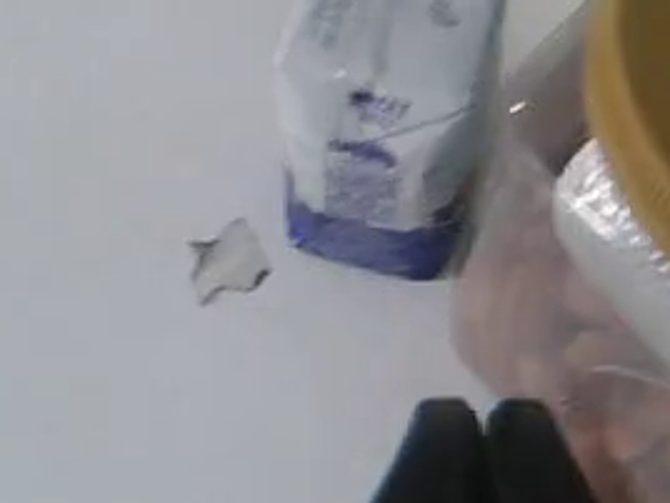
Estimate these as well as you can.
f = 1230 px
<question>depth of the spot at [21, 311]
Answer in a sentence.</question>
<answer>Relative to the camera, the spot at [21, 311] sits at a depth of 33.8 cm.</answer>
<question>depth of the spot at [8, 334]
Answer in a sentence.</question>
<answer>Relative to the camera, the spot at [8, 334] sits at a depth of 33.5 cm.</answer>
<question>depth of the spot at [631, 191]
Answer in a sentence.</question>
<answer>Relative to the camera, the spot at [631, 191] sits at a depth of 19.8 cm.</answer>
<question>depth of the spot at [448, 421]
Answer in a sentence.</question>
<answer>Relative to the camera, the spot at [448, 421] sits at a depth of 11.3 cm.</answer>
<question>depth of the spot at [391, 264]
Answer in a sentence.</question>
<answer>Relative to the camera, the spot at [391, 264] sits at a depth of 33.0 cm.</answer>
<question>depth of the spot at [183, 61]
Answer in a sentence.</question>
<answer>Relative to the camera, the spot at [183, 61] sits at a depth of 36.8 cm.</answer>
<question>how far is it the spot at [21, 311] to the spot at [253, 128]
Answer in a sentence.</question>
<answer>The Euclidean distance from the spot at [21, 311] to the spot at [253, 128] measures 8.0 cm.</answer>
<question>How far back from the lens is the spot at [253, 128]? Answer in a sentence.</question>
<answer>Seen from the camera, the spot at [253, 128] lies at a depth of 35.9 cm.</answer>
